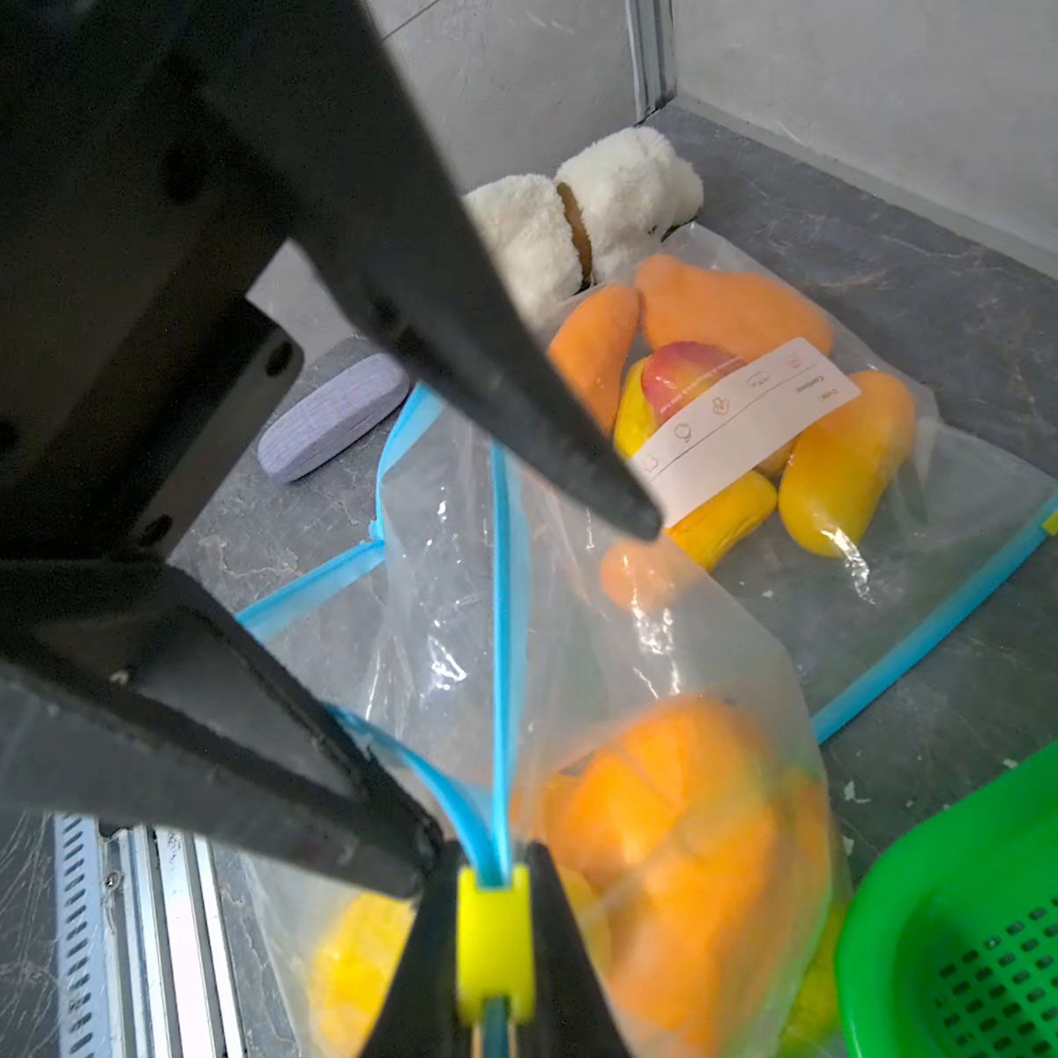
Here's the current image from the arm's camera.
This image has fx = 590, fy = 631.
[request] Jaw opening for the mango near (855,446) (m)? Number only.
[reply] 0.056
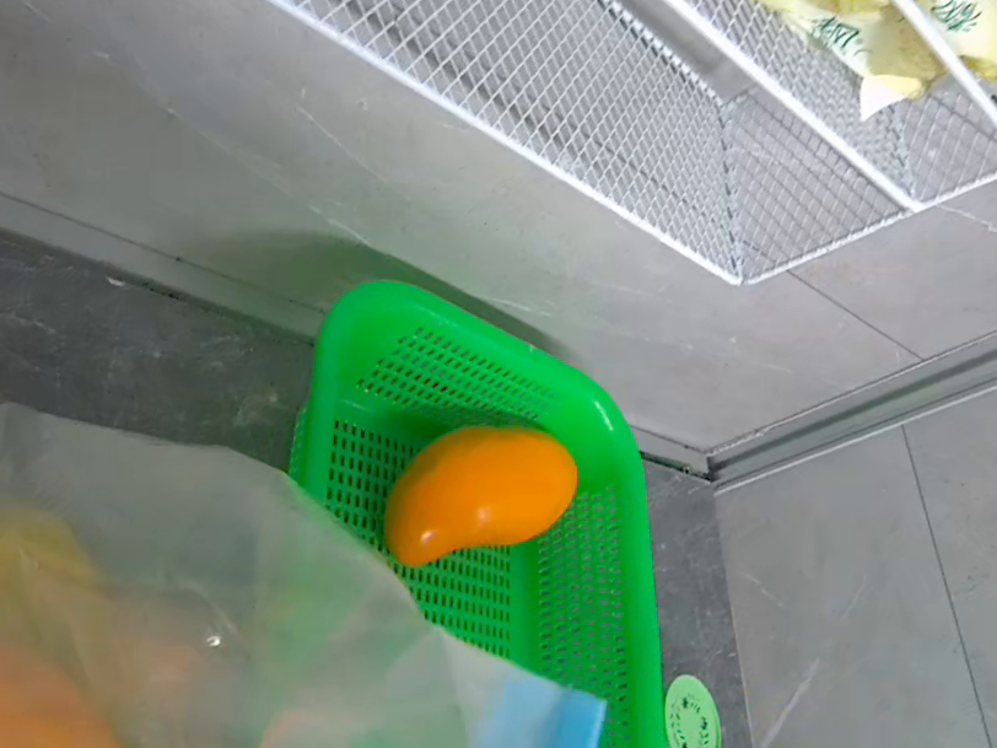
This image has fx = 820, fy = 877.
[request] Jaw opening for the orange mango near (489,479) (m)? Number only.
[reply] 0.072
